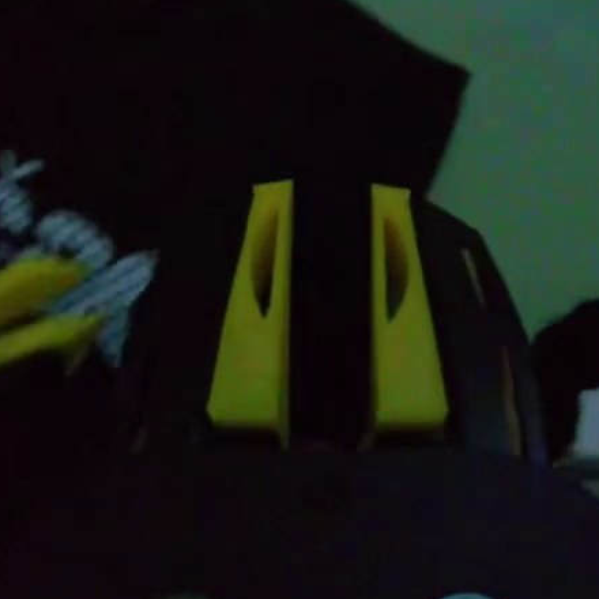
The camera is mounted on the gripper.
Question: Please give distance of the surface at (x=492, y=123) from the surface at (x=403, y=106).
Answer: approx. 12.5 cm

Question: What's the depth of the surface at (x=553, y=245) in this frame?
Answer: approx. 38.1 cm

Question: camera to the surface at (x=22, y=82) distance pls
Answer: approx. 36.8 cm

Question: Estimate the camera's range to the surface at (x=8, y=64).
Answer: approx. 36.4 cm

Question: Give me the range from the camera to the surface at (x=492, y=123).
Answer: approx. 38.7 cm

Question: The surface at (x=18, y=130) closer than 70 cm to the lens?
Answer: yes

